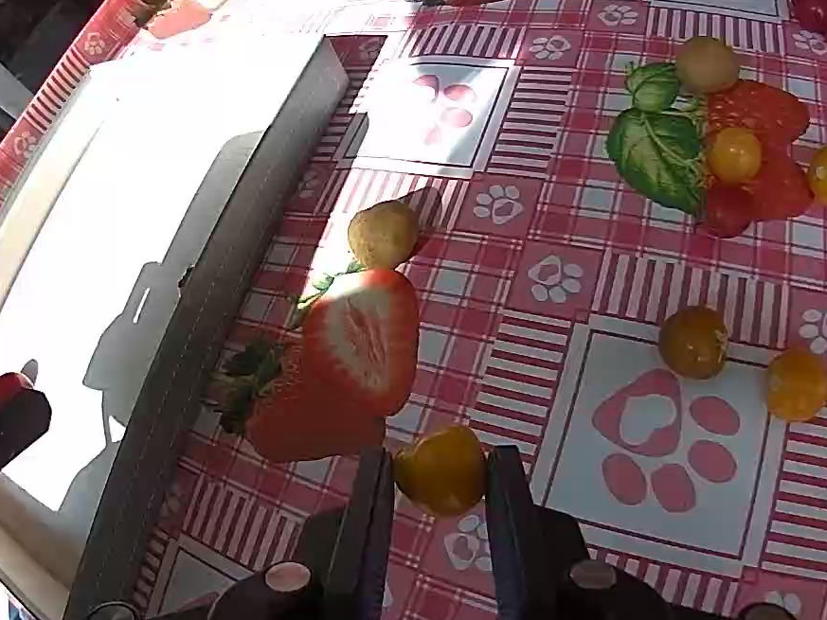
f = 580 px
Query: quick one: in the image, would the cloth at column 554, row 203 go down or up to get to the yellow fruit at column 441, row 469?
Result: Down
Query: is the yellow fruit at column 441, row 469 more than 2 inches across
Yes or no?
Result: No
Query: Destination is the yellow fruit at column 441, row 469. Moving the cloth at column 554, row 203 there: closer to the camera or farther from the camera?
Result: Closer
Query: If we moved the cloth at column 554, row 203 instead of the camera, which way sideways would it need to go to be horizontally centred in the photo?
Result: Left
